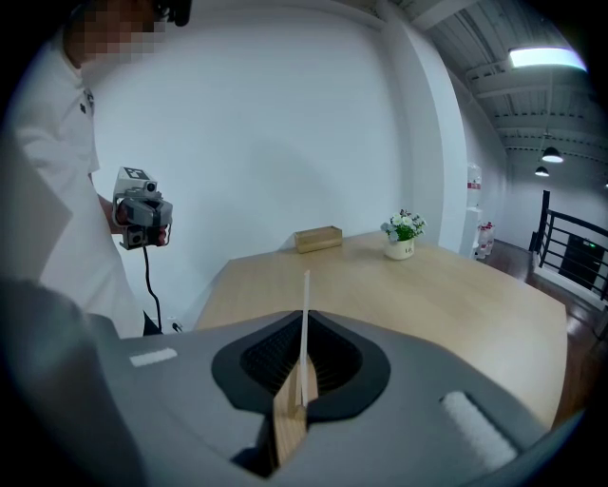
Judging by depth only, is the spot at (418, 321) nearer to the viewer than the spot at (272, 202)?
Yes.
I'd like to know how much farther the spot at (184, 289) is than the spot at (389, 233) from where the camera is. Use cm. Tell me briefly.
21.2 cm, approximately.
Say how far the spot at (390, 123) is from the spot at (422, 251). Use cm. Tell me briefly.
It's about 87.6 cm.
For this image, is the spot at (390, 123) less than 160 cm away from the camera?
Yes.
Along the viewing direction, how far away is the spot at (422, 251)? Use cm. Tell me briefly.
It's about 53.3 cm away.
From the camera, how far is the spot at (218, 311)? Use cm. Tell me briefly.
Estimated at 36.0 cm.
